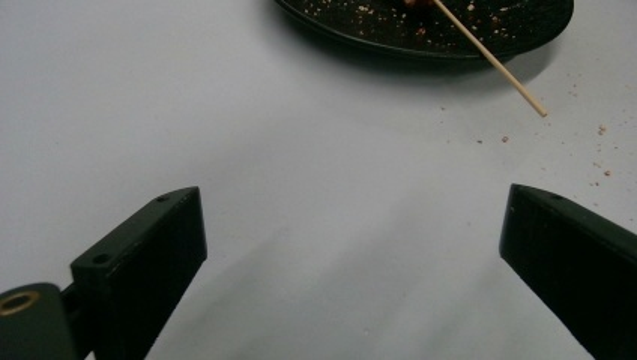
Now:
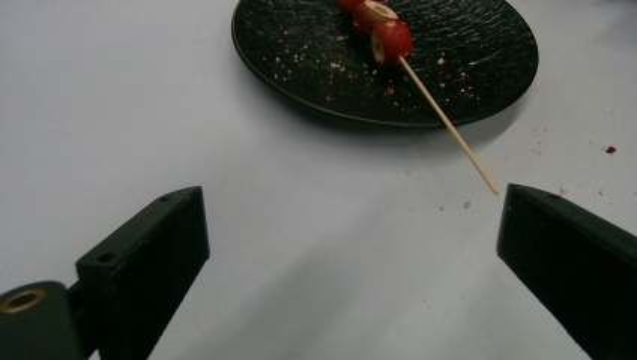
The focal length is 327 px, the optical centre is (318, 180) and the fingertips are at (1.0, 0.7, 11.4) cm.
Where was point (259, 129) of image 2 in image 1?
[288, 69]
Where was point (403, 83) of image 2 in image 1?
[434, 26]
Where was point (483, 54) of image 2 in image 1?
[513, 1]
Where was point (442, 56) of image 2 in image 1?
[471, 3]
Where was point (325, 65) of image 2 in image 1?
[353, 8]
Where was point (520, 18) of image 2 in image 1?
out of view
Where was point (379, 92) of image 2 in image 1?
[410, 32]
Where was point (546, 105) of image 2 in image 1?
[578, 52]
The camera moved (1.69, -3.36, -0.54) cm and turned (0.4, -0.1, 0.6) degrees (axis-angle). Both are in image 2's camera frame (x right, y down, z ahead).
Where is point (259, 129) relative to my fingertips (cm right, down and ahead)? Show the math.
In image 1: (288, 69)
Lens distortion: small
Without the rotation = (288, 69) rotated by (-0.4, 0.1, -0.6) degrees = (287, 72)
Parallax in y = 72 - 129 = -57 px
Pixels from centre = 72 - 180 = -108 px
Depth = (focal length × move down - pixels from centre × move ahead) / parallax = (327 × (-3.36) - (-108) × (-0.54)) / (-57) = (-1098.72 - 58.32) / (-57) = -1157.04 / (-57) = 20.3 cm
Right of the camera = (x - centre x) × depth / focal length = (259 - 318) × 20.3 / 327 = -3.7 cm
Down from the camera = (y - centre y) × depth / focal length = (129 - 180) × 20.3 / 327 = -3.2 cm
From the fingertips = (right, down, depth) - fingertips = (-3.7, -3.2, 20.3) - (1.0, 0.7, 11.4) = (-4.7, -3.9, 8.9) cm
If I closed now, would that point be between the fingertips? no
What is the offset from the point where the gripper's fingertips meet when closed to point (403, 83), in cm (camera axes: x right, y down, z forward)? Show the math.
In image 1: (434, 26)
Lens distortion: small
Without the rotation = (434, 26) rotated by (-0.4, 0.1, -0.6) degrees = (433, 27)
Parallax in y = 27 - 83 = -56 px
Pixels from centre = 27 - 180 = -153 px
Depth = (focal length × move down - pixels from centre × move ahead) / parallax = (327 × (-3.36) - (-153) × (-0.54)) / (-56) = (-1098.72 - 82.62) / (-56) = -1181.34 / (-56) = 21.1 cm
Right of the camera = (x - centre x) × depth / focal length = (403 - 318) × 21.1 / 327 = 5.5 cm
Down from the camera = (y - centre y) × depth / focal length = (83 - 180) × 21.1 / 327 = -6.3 cm
From the fingertips = (right, down, depth) - fingertips = (5.5, -6.3, 21.1) - (1.0, 0.7, 11.4) = (4.5, -7.0, 9.7) cm
If I closed now, would that point be between the fingertips? no
